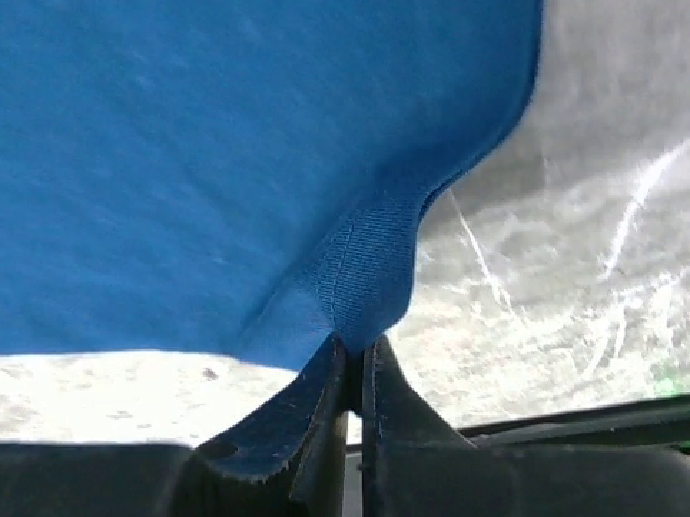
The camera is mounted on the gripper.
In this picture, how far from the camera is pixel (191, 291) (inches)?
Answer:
7.7 in, roughly.
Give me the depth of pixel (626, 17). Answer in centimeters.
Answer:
12.0 cm from the camera.
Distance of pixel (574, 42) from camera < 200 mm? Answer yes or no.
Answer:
yes
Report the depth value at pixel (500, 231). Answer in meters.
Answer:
That's 0.165 m.
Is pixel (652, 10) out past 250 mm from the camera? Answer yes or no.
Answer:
no
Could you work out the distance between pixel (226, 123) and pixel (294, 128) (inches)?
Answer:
Just about 0.7 in.
